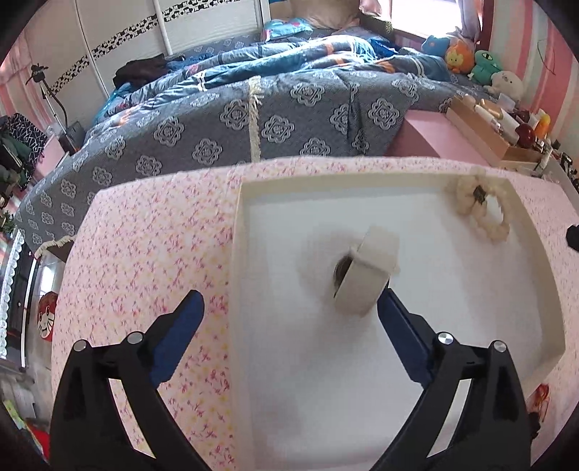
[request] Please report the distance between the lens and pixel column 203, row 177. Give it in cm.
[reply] 24.5
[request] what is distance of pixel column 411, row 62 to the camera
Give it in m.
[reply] 0.558
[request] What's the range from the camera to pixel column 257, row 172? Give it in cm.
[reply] 23.9
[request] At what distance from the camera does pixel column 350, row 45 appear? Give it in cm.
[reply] 84.2
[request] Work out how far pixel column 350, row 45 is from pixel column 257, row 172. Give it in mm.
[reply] 1152
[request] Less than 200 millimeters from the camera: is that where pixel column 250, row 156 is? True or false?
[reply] false
